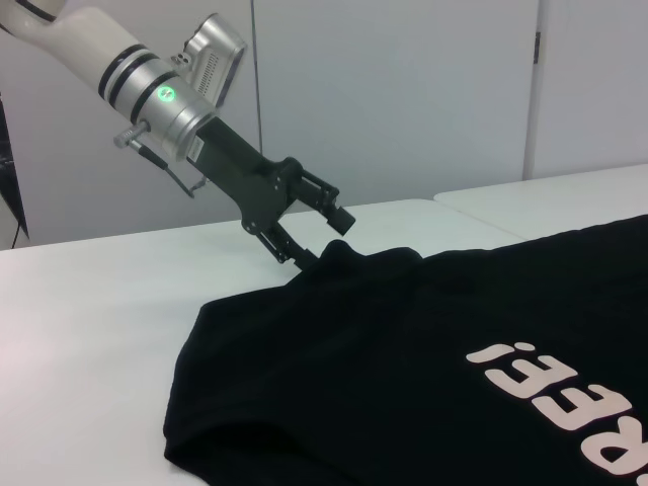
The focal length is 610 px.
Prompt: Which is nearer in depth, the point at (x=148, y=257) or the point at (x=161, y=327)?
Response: The point at (x=161, y=327)

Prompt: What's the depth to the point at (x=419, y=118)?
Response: 874 mm

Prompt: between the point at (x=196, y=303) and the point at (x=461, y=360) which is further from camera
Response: The point at (x=196, y=303)

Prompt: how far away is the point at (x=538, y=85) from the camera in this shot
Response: 910 mm

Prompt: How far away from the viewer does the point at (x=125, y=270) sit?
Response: 613 mm

